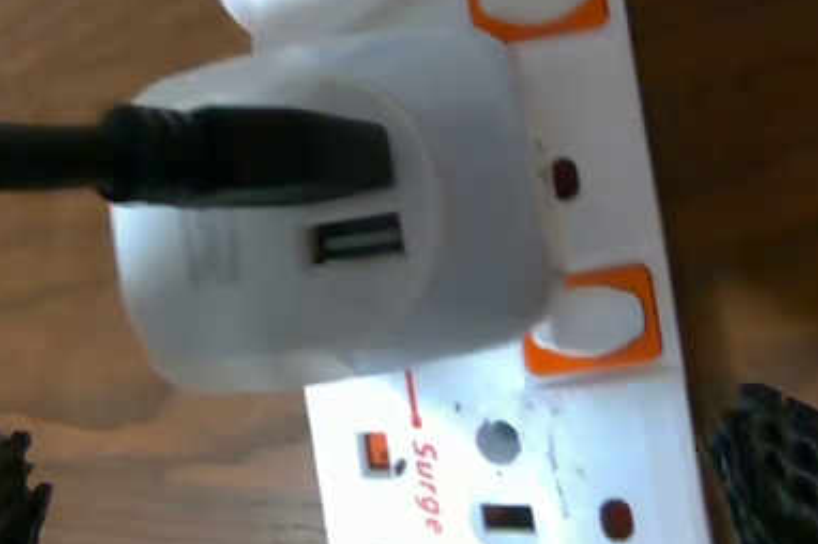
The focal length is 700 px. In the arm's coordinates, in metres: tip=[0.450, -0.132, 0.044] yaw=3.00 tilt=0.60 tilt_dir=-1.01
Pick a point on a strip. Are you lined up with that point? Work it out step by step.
Strip: at (527, 476)
Where the gripper would land if lowered straight down: (414, 419)
Error right in the picture ≈ 0.020 m
Error up in the picture ≈ -0.007 m
Picture right, in the arm's axes = (cos(yaw), sin(yaw)) = (cos(3.00), sin(3.00)) = (-0.990, 0.141)
Picture up, in the arm's axes = (-sin(yaw), cos(yaw)) = (-0.141, -0.990)
Move = error right · picture right + error up · picture up = 0.020 · (-0.990, 0.141) + (-0.007) · (-0.141, -0.990) = (-0.019, 0.010) m
Target = tip + move = (0.450, -0.132) + (-0.019, 0.010) = (0.431, -0.122) m
Distance to move = √((-0.019)² + 0.010²) = 0.021 m
Lined up (within 0.02 m)? 0.021 ≥ 0.02, so no
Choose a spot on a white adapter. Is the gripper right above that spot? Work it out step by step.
White adapter: at (335, 232)
Where the gripper would land if lowered straight down: (414, 419)
Error right in the picture ≈ 0.000 m
Error up in the picture ≈ 0.032 m
Picture right, in the arm's axes = (cos(yaw), sin(yaw)) = (cos(3.00), sin(3.00)) = (-0.990, 0.141)
Picture up, in the arm's axes = (-sin(yaw), cos(yaw)) = (-0.141, -0.990)
Move = error right · picture right + error up · picture up = 0.000 · (-0.990, 0.141) + 0.032 · (-0.141, -0.990) = (-0.005, -0.032) m
Target = tip + move = (0.450, -0.132) + (-0.005, -0.032) = (0.445, -0.164) m
Distance to move = √((-0.005)² + (-0.032)²) = 0.032 m
Lined up (within 0.02 m)? 0.032 ≥ 0.02, so no
